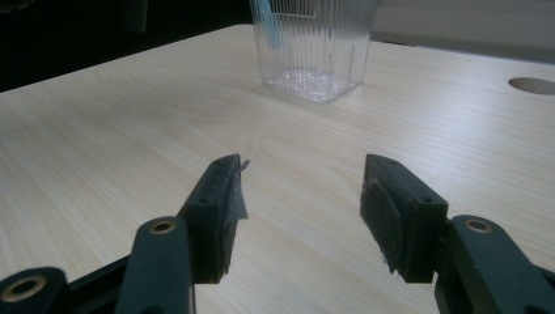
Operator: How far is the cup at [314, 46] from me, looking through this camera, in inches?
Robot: approximately 11.0 in
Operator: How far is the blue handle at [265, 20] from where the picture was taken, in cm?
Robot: approximately 29.8 cm
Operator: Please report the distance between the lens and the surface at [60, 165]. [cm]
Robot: approximately 24.3 cm
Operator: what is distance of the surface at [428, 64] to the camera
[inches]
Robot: approximately 14.7 in
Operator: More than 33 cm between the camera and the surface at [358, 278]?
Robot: no
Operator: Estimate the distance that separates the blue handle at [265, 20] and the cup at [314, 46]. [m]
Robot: approximately 0.064 m
